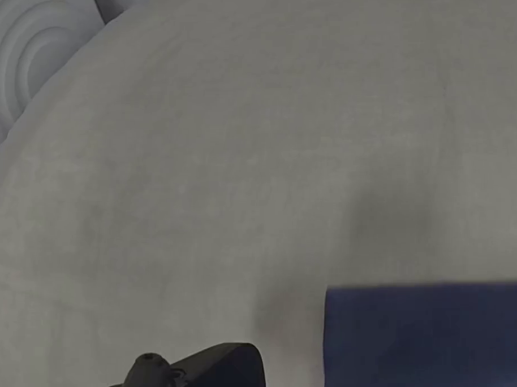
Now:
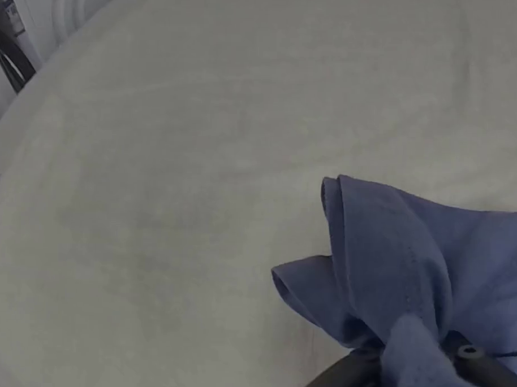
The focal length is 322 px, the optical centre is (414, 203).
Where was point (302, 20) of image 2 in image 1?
[186, 157]
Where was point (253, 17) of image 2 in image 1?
[134, 148]
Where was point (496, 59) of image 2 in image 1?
[509, 229]
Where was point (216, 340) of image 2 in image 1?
out of view
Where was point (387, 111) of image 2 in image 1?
out of view
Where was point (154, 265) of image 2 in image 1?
out of view
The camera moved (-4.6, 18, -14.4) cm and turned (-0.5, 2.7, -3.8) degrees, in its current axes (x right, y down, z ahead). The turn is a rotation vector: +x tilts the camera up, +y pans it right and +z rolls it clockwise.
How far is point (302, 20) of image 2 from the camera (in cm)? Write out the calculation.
Same point in image 1: (186, 157)
Lens distortion: too large to triangulate
Estimated depth: about 34.5 cm
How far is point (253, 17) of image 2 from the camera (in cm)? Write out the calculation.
Same point in image 1: (134, 148)
Lens distortion: too large to triangulate
Estimated depth: about 34.9 cm
